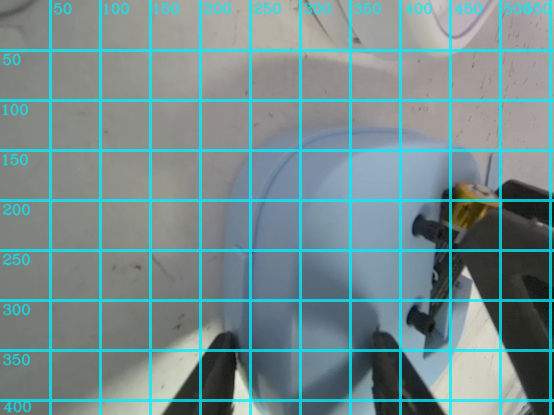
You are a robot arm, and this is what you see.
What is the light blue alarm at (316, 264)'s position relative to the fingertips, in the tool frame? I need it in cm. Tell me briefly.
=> About 0.2 cm to the right, 3.4 cm up and 0.3 cm back.
